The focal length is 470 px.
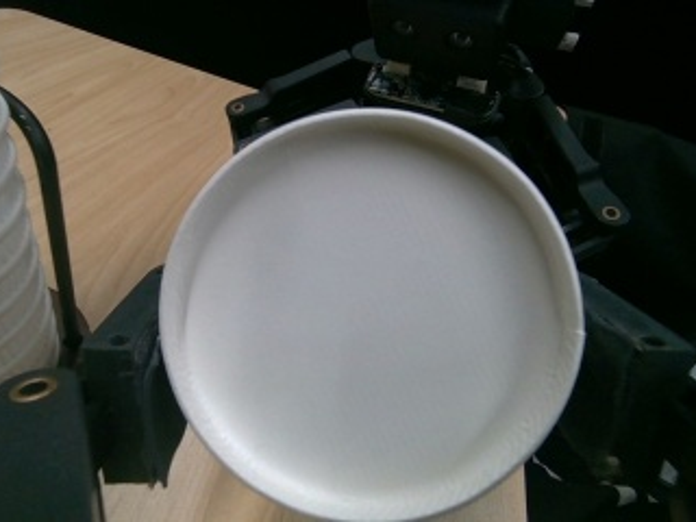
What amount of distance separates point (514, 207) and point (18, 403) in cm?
7.7

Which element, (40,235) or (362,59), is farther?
(40,235)

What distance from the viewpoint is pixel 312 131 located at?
73 mm

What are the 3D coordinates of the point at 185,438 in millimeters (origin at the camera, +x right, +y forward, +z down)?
(-76, 214, 83)

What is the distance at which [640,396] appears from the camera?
7.3cm

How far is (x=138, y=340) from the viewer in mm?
70

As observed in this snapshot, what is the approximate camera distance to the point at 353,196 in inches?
2.99

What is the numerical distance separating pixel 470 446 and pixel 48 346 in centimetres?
19.2

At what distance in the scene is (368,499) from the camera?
0.240 ft

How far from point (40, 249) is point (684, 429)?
30.9 cm

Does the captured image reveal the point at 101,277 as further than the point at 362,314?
Yes

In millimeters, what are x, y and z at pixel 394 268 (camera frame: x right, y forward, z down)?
(7, 77, 1)

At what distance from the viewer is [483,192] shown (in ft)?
0.251

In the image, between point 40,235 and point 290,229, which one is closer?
point 290,229

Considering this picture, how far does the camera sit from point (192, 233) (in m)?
0.073

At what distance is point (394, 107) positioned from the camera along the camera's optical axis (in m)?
0.170

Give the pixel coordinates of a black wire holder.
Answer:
(51, 207)

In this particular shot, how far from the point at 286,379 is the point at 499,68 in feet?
0.452
